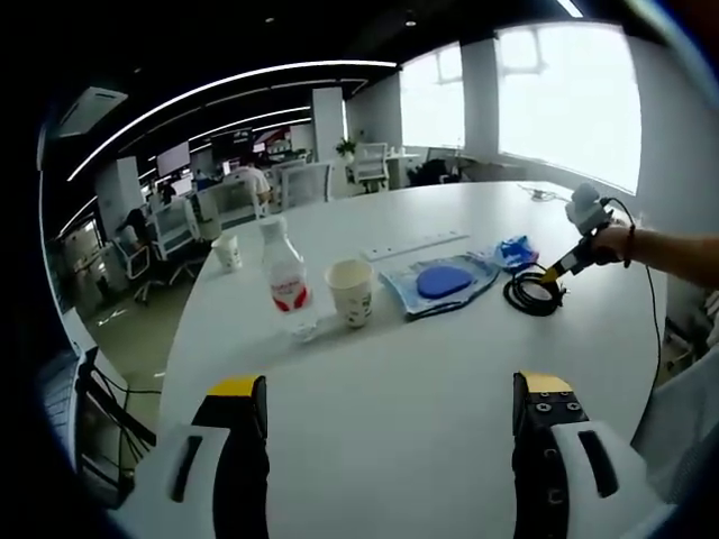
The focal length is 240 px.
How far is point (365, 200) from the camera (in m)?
0.971
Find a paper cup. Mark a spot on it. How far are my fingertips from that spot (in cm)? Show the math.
Where the fingertips would meet: at (378, 368), depth ≈ 12.4 cm
Paper cup: at (351, 290), depth ≈ 30.1 cm
Ahead = object depth − fingertip depth = 30.1 − 12.4 = 17.7 cm
Right of the fingertips ≈ -3.8 cm
Down from the fingertips ≈ -3.3 cm
Total distance = √(ahead² + right² + down²) = √(17.7² + (-3.8)² + (-3.3)²) = 18.4 cm
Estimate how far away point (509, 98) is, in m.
1.869
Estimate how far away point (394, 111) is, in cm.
390.6
